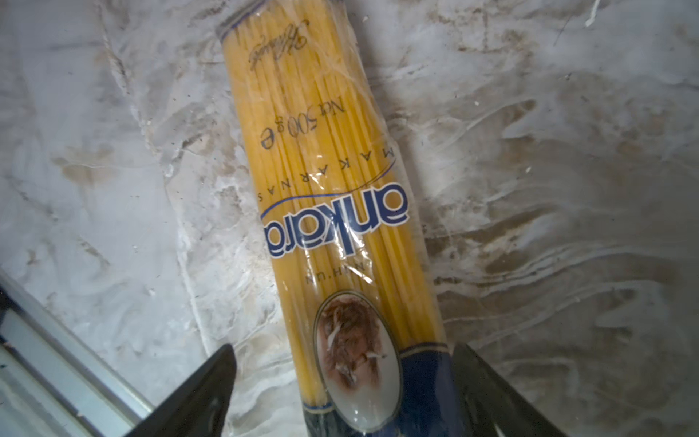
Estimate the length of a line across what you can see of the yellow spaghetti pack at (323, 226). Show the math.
Actual size ~ 7.5 cm
Edge pixels: (266, 239), (414, 206)
Apparent size = sqrt((414 - 266)**2 + (239 - 206)**2) = 152 px
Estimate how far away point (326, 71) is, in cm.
11.4
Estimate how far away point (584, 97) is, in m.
0.12
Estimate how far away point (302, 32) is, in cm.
11.5
